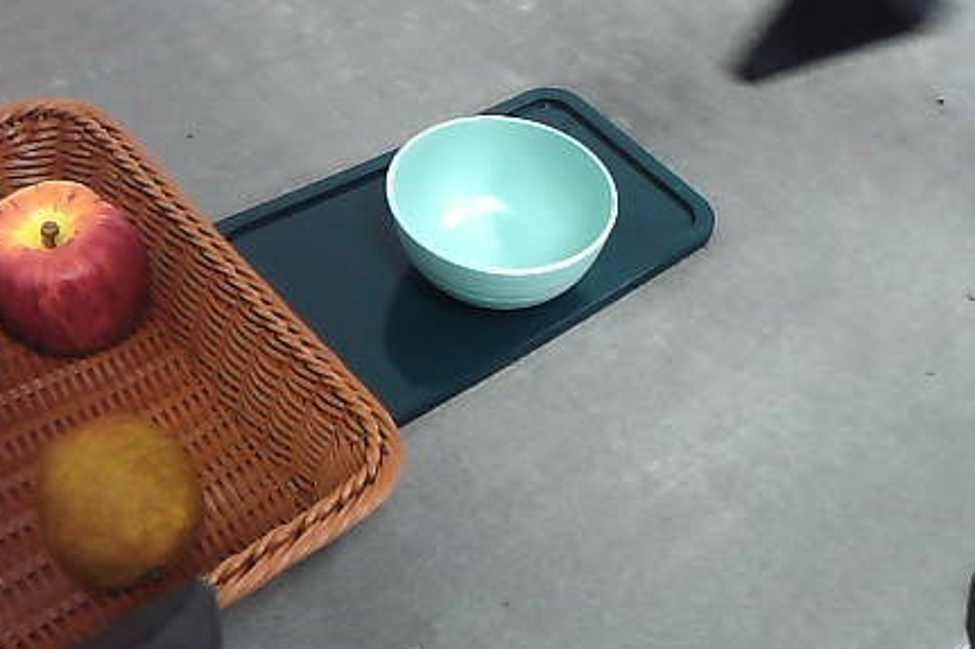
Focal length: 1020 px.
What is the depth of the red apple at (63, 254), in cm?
45.7
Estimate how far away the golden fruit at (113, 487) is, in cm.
40.7
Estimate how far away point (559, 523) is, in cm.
48.0
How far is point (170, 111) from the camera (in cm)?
61.8
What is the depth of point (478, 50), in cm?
70.6
